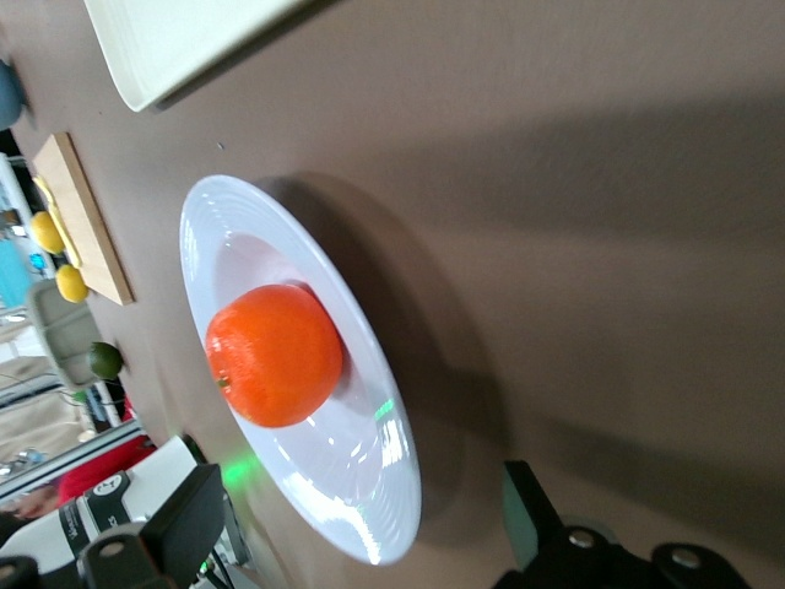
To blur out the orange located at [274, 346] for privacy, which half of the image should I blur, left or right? Left.
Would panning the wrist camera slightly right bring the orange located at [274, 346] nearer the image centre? No.
